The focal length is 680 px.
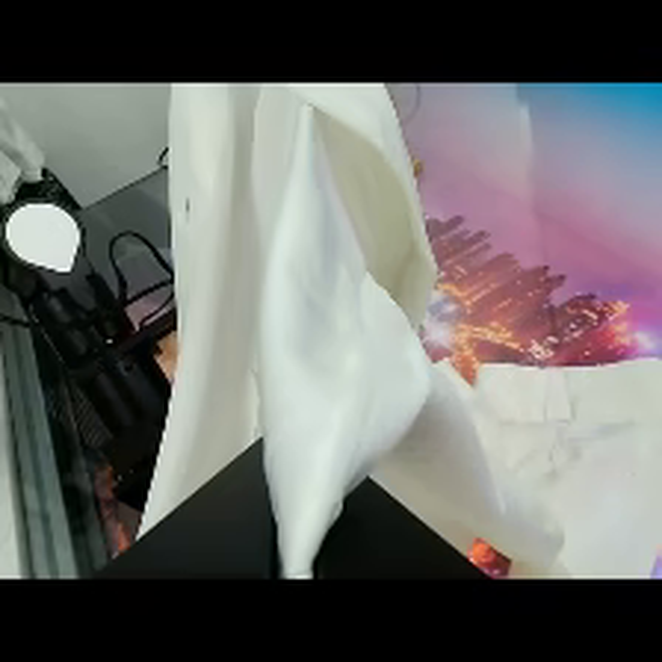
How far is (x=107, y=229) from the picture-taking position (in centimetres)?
104.0

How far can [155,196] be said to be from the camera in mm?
1065

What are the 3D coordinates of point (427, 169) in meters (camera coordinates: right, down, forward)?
(0.186, -0.263, 0.904)

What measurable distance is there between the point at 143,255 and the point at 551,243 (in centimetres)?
53.0

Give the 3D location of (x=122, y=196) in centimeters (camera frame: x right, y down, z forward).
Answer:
(-26.9, -27.9, 110.7)

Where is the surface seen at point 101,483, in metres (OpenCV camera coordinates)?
(-0.174, 0.109, 0.634)

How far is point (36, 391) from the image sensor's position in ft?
2.52

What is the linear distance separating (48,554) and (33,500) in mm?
73

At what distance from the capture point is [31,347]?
0.84 m

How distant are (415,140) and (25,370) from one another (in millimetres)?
616

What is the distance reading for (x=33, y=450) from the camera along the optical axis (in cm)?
69.3

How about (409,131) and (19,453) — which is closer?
(19,453)

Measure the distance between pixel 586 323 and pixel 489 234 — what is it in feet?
0.58

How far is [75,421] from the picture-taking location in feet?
2.34

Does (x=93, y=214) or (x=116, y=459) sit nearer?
(x=116, y=459)

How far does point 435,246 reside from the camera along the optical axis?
30.90 inches

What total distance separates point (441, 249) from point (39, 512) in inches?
20.11

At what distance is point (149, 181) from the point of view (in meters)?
1.11

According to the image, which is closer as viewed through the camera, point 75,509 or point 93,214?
point 75,509

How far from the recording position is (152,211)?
3.383 ft

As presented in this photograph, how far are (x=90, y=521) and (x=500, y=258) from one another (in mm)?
499
